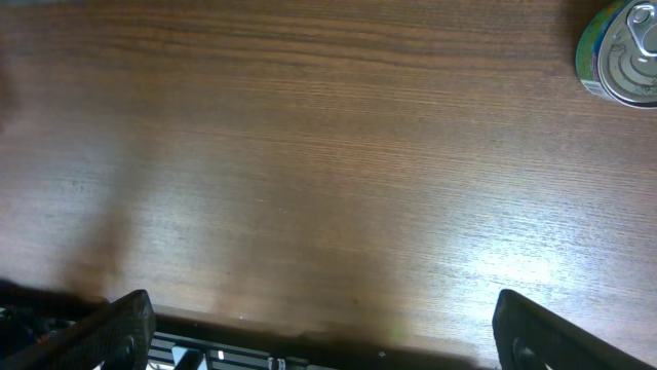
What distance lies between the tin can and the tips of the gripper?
roughly 25.2 cm
